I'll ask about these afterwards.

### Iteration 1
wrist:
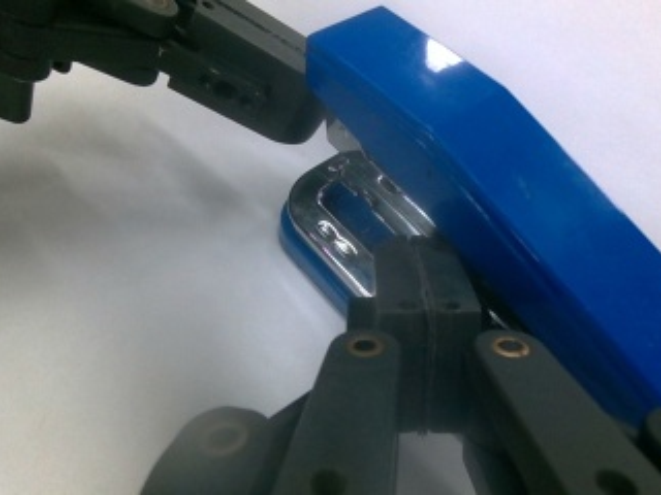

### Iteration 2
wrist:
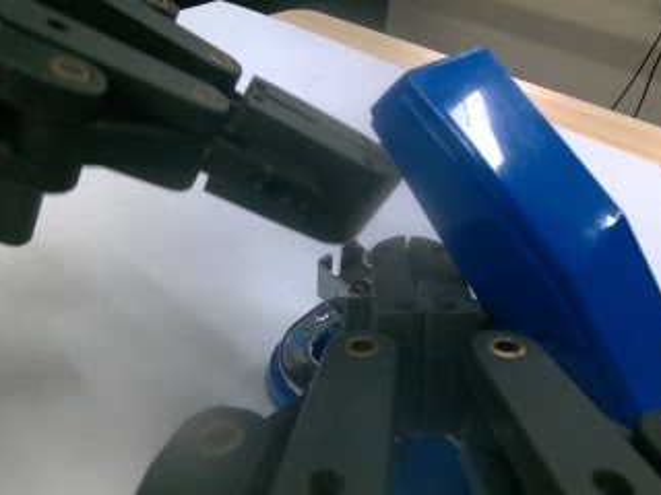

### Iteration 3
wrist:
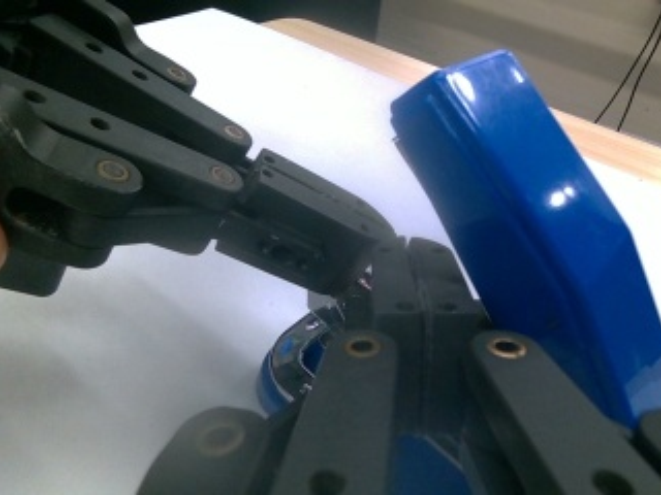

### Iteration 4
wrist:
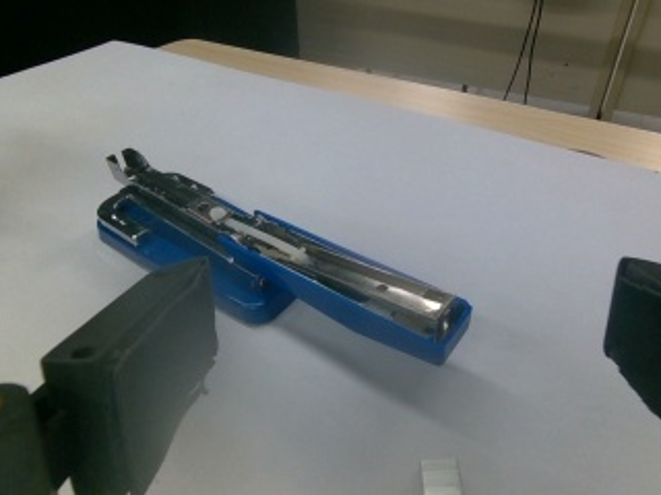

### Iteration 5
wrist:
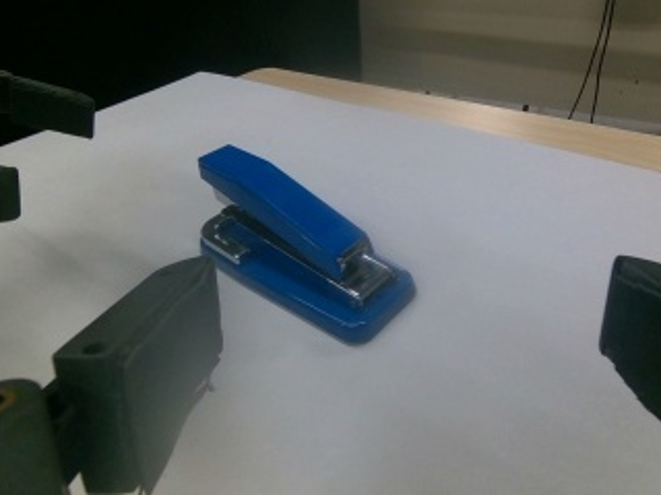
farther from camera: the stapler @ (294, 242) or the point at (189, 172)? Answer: the point at (189, 172)
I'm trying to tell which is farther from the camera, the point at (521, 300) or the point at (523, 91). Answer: the point at (523, 91)
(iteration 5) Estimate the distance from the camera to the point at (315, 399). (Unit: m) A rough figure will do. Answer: 0.19 metres
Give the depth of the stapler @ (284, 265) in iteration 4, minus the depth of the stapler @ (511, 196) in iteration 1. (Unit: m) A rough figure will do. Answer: 0.11 metres
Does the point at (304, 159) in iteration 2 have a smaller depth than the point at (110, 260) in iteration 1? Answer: yes
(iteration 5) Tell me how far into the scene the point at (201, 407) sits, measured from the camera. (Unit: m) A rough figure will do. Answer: 0.19 metres
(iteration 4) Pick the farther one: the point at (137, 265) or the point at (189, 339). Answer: the point at (137, 265)
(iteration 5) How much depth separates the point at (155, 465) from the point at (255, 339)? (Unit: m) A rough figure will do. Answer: 0.15 metres
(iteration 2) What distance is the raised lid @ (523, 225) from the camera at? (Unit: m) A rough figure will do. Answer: 0.06 metres
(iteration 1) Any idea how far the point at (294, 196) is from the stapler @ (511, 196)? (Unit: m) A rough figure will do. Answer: 0.07 metres
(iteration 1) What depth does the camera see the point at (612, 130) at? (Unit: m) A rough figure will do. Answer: 0.16 metres
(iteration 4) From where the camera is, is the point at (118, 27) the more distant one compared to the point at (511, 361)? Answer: yes
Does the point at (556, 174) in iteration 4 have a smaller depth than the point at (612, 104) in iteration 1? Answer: no
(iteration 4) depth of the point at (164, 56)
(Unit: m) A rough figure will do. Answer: 0.51 metres
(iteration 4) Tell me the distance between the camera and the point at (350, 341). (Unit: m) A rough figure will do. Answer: 0.19 metres
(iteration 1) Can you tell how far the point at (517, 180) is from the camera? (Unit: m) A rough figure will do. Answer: 0.08 metres
